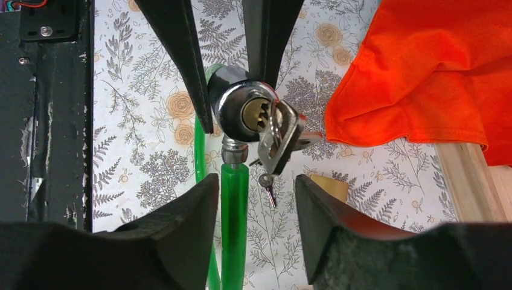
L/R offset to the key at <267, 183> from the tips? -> 0.012 meters to the right.
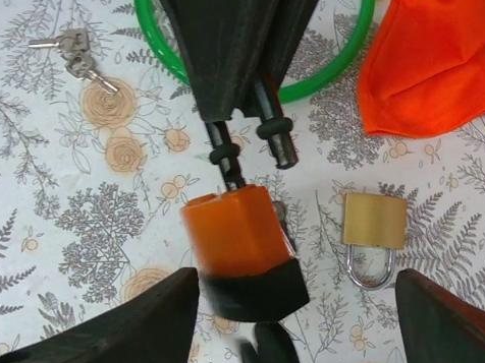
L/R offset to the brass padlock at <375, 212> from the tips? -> 0.057 meters to the right.
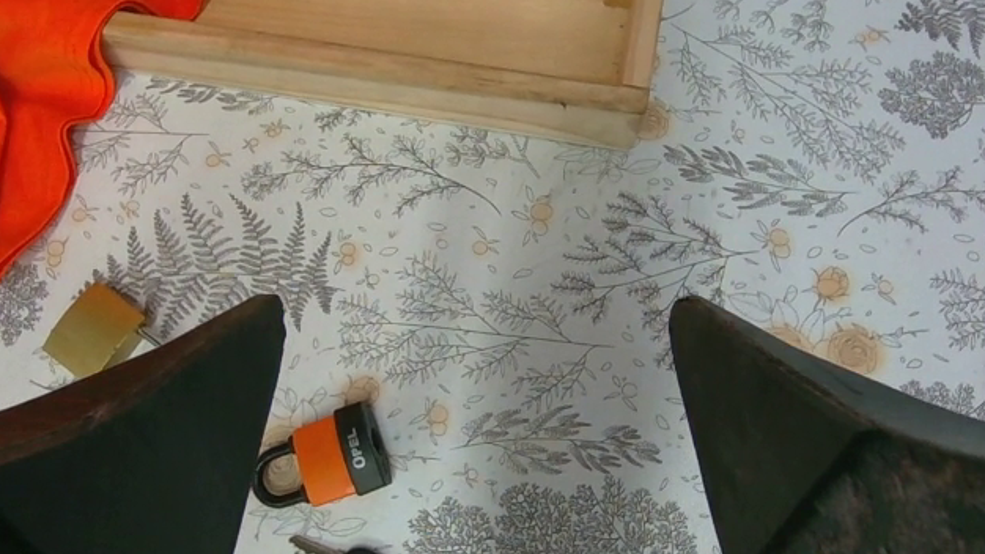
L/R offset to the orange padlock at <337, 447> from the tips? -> 0.073 meters to the left.
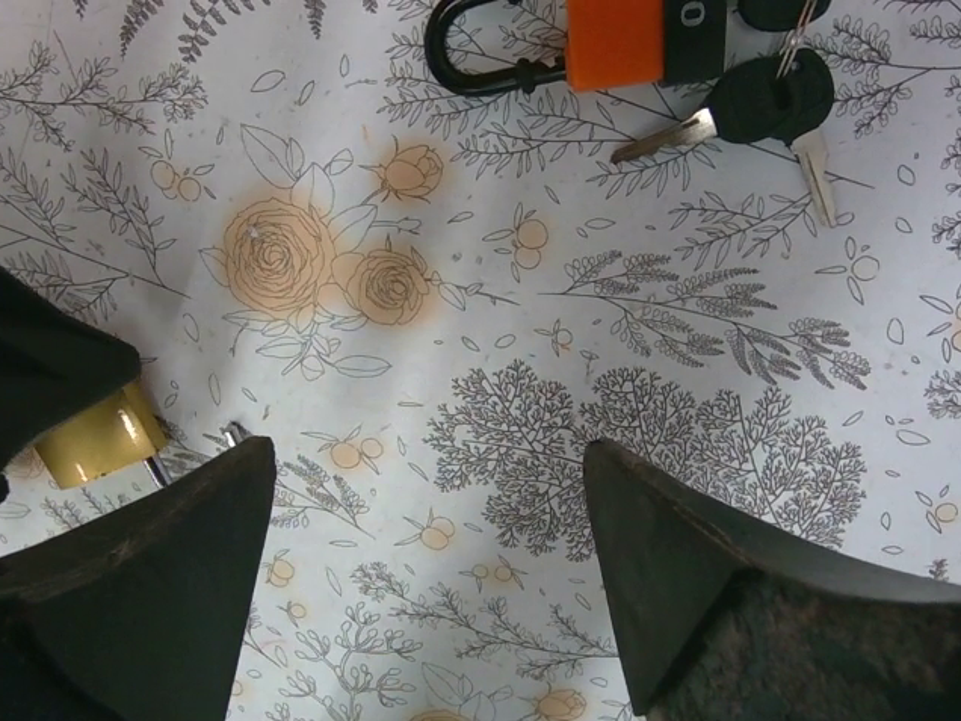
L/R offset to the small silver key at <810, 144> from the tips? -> 0.116 meters to the right.
